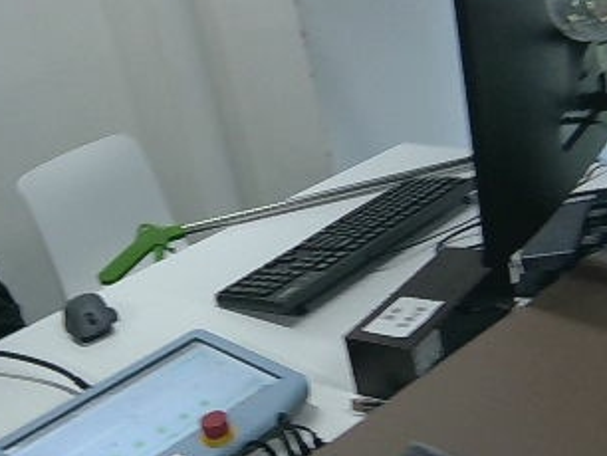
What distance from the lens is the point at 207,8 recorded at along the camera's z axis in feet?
7.16

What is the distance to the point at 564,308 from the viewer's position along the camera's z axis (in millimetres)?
859

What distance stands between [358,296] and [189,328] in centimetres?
23.5

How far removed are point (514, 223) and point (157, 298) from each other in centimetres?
62.0

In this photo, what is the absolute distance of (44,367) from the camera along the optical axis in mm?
1218

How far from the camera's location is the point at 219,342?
1099 mm

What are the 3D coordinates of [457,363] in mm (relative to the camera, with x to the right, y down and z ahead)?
(136, 121, 831)

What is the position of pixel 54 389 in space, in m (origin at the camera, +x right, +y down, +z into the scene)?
(-0.313, 0.204, 1.138)

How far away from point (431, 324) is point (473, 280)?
85mm

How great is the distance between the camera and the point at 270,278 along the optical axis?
127.0 centimetres

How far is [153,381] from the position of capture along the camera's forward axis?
3.512 ft

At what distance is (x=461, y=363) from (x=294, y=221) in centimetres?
67.5

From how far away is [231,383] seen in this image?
1015 millimetres

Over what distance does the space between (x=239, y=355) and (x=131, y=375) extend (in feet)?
0.46

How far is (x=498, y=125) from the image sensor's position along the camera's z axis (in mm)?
874

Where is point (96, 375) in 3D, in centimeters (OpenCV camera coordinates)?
(-27.0, 19.3, 118.3)

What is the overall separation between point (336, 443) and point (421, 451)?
8.9 centimetres

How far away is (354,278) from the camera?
122.9 cm
